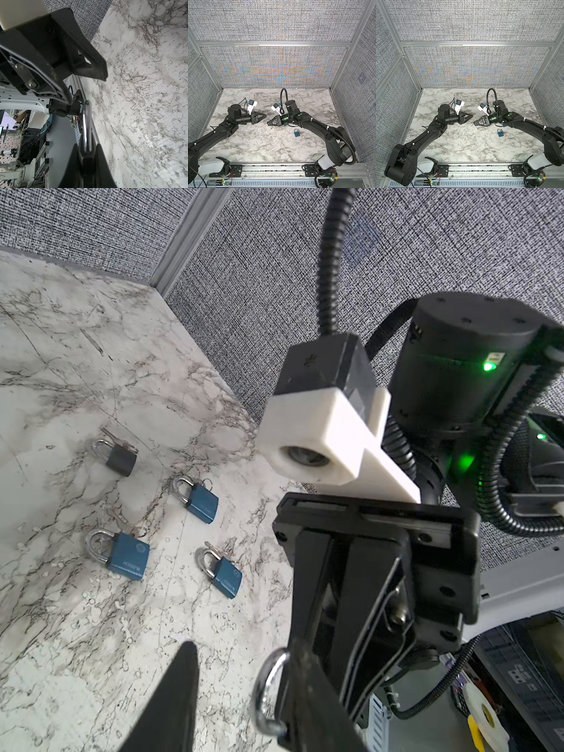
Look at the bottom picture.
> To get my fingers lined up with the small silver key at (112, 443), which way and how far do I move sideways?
It comes to 15 cm left.
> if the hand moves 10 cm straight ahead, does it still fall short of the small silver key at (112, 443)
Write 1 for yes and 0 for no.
1
